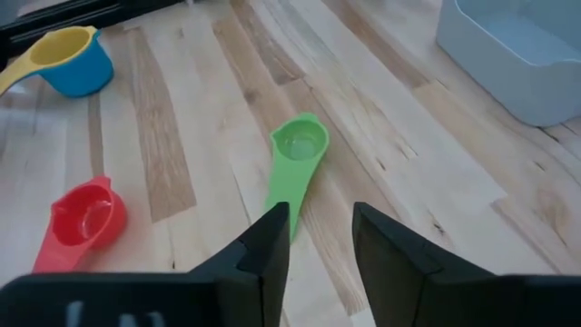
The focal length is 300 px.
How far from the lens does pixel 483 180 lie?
0.884ft

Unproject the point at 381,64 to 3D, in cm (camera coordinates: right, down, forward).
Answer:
(10.8, -12.8, 37.0)

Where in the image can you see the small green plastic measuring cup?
[298, 155]

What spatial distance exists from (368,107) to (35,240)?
0.369m

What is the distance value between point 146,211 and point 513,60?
38.1 cm

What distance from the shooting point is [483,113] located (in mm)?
310

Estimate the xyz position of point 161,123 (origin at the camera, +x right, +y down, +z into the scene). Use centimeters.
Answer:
(-16.3, -5.1, 35.6)

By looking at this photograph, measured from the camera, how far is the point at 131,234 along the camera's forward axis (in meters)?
0.279

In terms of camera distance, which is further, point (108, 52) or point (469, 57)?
point (108, 52)

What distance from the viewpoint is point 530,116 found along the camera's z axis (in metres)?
0.287

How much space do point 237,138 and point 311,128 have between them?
0.087 m

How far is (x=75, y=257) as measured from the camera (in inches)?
9.57

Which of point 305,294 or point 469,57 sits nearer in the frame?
point 305,294

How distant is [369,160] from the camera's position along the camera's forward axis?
29.5 centimetres

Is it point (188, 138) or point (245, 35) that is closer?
point (188, 138)

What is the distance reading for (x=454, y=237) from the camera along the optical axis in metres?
0.243

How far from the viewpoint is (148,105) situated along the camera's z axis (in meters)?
0.375

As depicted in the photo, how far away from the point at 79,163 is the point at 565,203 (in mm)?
487
